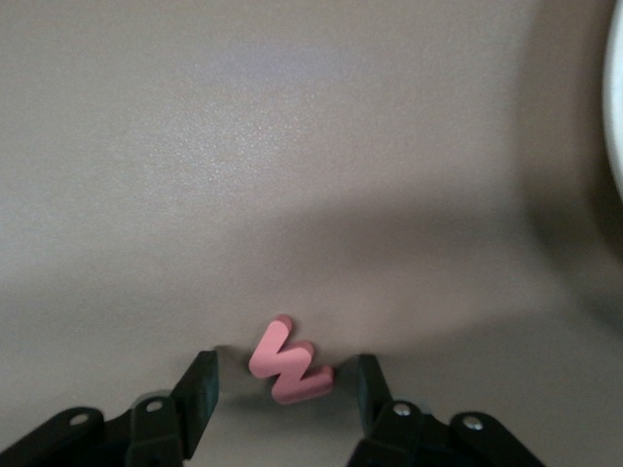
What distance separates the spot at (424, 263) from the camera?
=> ~14.3 cm
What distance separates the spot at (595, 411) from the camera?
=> ~14.3 cm
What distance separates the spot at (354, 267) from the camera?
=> ~14.7 cm
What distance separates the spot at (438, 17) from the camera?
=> ~13.3 cm
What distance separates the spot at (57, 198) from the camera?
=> ~15.7 cm
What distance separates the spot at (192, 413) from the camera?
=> ~12.5 cm
